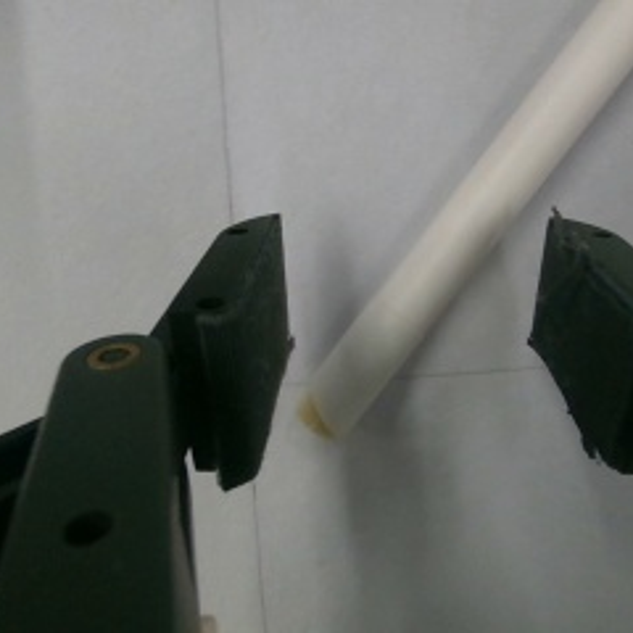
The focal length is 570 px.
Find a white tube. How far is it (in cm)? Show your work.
Pixel: (621, 30)
Opposite edges: (460, 186), (508, 223)
Size in pixels = √((508 - 460)² + (223 - 186)²) = 61 px
Real size ≈ 1.2 cm
Distance = focal length · real size / size in pixels = 570 · 1.2 / 61 = 11.2 cm
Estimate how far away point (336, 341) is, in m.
0.120
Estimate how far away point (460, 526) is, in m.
0.118
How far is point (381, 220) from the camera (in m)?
0.118
